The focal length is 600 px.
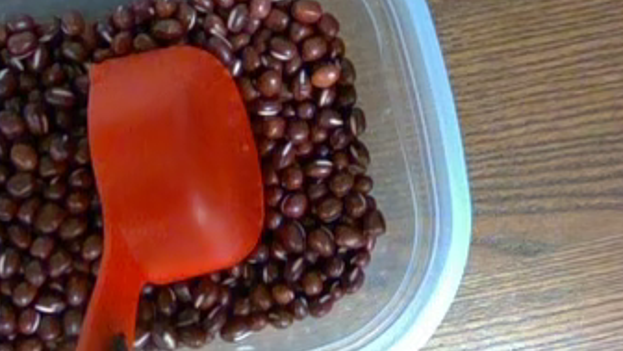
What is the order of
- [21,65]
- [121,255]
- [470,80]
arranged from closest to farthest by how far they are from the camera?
[121,255] → [21,65] → [470,80]

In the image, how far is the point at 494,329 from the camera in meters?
0.215

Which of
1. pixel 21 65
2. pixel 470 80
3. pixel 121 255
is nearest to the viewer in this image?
pixel 121 255

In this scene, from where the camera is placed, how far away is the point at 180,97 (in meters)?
0.136

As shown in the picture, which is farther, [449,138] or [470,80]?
[470,80]

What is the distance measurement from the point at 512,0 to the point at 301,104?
0.103 m

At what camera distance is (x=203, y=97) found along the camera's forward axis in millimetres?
140

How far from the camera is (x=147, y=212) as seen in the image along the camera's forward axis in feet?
0.429

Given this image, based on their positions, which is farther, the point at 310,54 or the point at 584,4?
the point at 584,4

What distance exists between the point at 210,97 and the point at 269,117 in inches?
0.83

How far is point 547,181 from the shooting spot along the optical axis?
0.721 feet

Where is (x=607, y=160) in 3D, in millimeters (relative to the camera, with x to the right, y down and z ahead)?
(100, -5, 224)

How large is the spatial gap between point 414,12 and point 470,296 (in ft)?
0.370

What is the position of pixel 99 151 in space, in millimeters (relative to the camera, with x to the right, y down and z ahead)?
(-47, -5, 129)

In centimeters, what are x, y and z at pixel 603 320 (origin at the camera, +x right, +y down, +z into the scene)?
(9.9, 5.0, 22.1)

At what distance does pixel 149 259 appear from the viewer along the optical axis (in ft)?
0.438

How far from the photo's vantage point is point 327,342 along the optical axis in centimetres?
14.3

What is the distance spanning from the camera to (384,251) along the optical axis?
155 mm

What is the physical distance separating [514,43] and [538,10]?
0.048 ft

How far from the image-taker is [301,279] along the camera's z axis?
0.518 feet

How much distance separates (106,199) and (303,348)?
0.058 metres

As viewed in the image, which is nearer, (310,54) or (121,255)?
(121,255)

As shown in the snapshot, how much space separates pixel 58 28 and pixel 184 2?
0.110 ft
